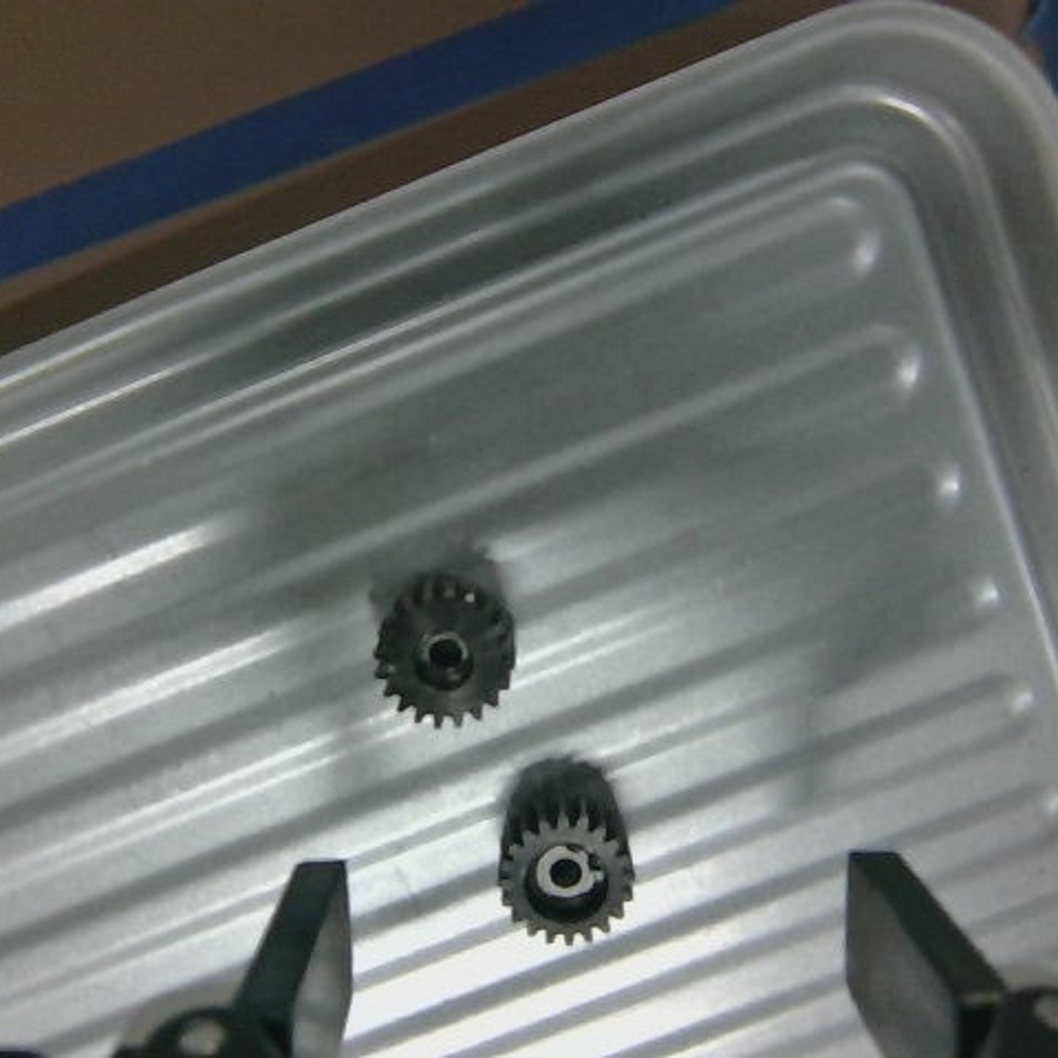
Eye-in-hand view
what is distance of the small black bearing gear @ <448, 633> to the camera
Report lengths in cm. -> Around 15.4 cm
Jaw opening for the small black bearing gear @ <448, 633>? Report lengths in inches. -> Around 0.8 in
